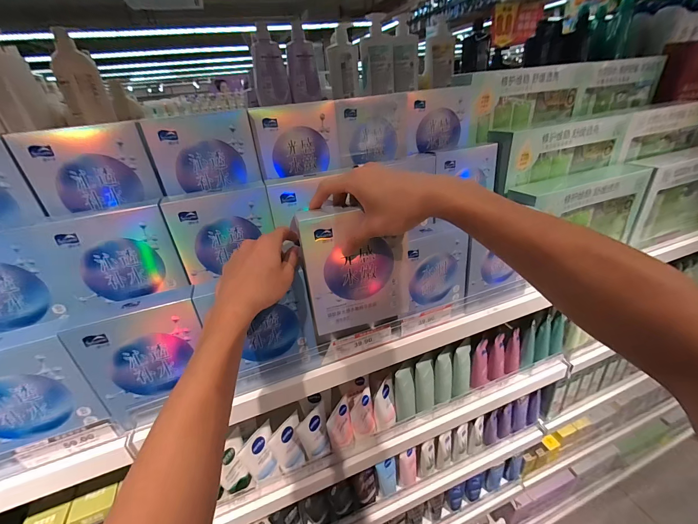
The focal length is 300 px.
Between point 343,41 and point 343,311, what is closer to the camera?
point 343,311

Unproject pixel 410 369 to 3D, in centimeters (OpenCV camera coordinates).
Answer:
(12.7, 22.2, 62.5)

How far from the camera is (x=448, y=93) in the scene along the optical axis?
22.44 inches

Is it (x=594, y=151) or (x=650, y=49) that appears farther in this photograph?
(x=650, y=49)

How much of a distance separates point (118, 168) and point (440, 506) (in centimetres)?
125.8

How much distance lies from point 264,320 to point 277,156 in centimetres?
26.6

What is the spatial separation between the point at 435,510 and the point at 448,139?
1.13 m

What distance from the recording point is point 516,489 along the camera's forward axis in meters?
1.09

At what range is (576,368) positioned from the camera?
0.78 meters

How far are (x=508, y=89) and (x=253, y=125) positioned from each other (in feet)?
1.69

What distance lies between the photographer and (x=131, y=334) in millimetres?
372

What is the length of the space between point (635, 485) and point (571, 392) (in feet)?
3.33

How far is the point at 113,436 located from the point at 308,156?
1.633 ft

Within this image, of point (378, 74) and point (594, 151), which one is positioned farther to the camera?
point (378, 74)

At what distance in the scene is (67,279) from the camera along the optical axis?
0.41 meters

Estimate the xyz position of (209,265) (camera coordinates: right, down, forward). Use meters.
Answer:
(-0.212, 0.006, 0.460)

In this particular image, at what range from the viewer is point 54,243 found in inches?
15.05

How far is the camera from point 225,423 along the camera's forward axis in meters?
0.28

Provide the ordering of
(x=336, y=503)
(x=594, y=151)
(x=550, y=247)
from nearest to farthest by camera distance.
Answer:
(x=550, y=247)
(x=594, y=151)
(x=336, y=503)

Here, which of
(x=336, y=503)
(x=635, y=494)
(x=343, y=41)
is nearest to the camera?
(x=336, y=503)

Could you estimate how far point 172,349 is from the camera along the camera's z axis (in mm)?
395

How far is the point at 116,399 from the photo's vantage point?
1.298ft

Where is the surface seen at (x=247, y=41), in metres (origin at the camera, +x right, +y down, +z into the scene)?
(-0.276, -0.600, 0.825)
